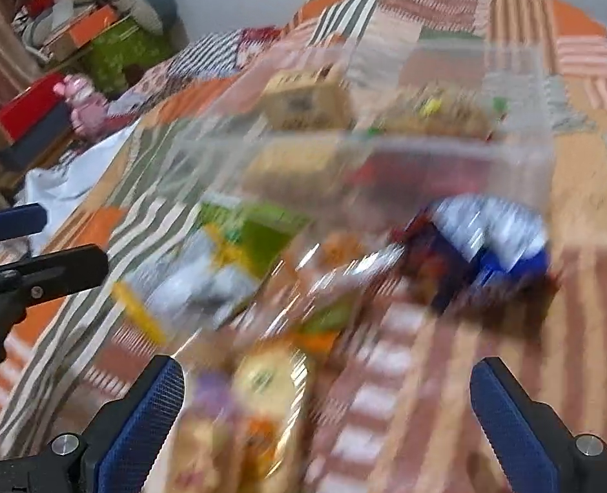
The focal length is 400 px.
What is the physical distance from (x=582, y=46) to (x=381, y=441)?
0.629 meters

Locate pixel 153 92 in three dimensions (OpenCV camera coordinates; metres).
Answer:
(-0.451, -0.458, 1.072)

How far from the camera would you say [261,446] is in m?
0.146

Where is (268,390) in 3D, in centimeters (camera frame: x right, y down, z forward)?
(-1.5, 5.9, 15.6)

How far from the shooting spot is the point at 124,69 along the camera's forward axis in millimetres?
1192

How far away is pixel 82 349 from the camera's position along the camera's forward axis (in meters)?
0.247

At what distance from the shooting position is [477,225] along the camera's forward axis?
0.547 ft

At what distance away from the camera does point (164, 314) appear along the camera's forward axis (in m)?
0.214

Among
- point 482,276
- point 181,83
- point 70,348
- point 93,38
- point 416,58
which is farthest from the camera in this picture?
point 93,38

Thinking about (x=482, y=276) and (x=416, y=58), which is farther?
(x=416, y=58)

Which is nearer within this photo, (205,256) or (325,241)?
(325,241)

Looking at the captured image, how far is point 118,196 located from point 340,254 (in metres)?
0.331

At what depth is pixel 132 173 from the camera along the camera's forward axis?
43.2 cm

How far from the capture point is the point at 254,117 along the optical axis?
0.352 m

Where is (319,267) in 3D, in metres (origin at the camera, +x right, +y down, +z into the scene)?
(0.007, 0.009, 0.179)

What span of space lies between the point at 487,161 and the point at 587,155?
0.137 metres

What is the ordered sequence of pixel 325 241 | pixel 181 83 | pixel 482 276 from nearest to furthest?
pixel 482 276
pixel 325 241
pixel 181 83

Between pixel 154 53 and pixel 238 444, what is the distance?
1.787m

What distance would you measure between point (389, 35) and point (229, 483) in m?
0.612

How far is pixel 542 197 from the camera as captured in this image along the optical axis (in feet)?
0.587

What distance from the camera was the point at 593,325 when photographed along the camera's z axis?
0.166 metres

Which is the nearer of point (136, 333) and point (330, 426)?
point (330, 426)

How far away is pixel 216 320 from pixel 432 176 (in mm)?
146
